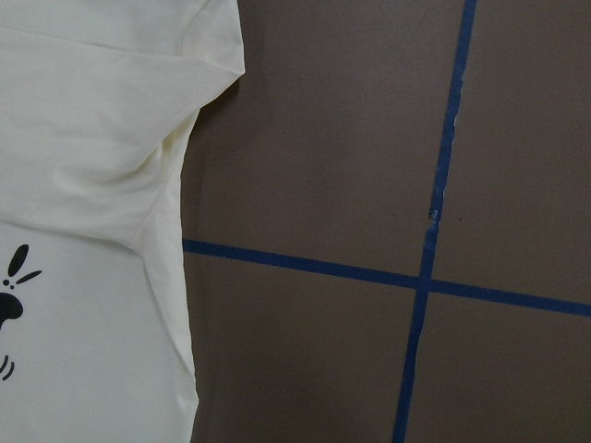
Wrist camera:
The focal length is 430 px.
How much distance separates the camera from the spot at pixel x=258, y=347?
0.343 m
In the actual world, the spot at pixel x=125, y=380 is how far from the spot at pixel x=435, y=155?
0.307 m
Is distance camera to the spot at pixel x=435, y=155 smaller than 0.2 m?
no
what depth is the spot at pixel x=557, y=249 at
0.354 m
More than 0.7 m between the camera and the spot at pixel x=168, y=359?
no
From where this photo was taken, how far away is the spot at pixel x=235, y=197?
0.345 m
